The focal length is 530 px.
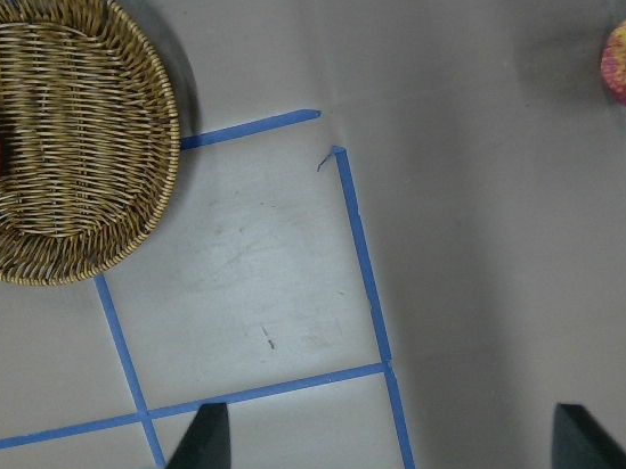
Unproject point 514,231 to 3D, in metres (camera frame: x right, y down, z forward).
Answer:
(0.171, -0.002, 0.442)

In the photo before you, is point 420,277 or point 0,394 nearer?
point 420,277

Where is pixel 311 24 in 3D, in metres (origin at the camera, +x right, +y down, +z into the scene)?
(-0.001, -0.165, 0.420)

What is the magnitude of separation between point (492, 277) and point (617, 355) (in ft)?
0.453

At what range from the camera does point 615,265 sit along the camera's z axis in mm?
444

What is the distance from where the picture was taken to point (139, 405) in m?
0.498

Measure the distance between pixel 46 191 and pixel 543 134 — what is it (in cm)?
41.2

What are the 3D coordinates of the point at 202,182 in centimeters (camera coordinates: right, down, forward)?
(-9.2, -4.3, 45.2)

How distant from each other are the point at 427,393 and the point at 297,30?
330 mm

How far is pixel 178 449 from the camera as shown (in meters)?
0.116

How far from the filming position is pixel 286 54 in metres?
0.426

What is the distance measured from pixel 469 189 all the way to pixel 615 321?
179mm

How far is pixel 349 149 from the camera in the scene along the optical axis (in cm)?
43.8

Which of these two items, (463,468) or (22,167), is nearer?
(22,167)

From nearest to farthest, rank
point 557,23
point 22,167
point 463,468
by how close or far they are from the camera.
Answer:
point 557,23, point 22,167, point 463,468

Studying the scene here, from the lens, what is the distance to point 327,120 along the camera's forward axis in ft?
1.425

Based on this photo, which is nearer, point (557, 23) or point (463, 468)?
point (557, 23)

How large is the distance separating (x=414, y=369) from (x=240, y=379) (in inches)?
6.21

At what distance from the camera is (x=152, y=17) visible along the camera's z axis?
1.403 feet

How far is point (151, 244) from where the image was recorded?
18.33 inches

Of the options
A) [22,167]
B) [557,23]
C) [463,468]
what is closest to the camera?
[557,23]

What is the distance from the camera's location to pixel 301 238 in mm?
455

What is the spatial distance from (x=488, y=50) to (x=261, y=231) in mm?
235
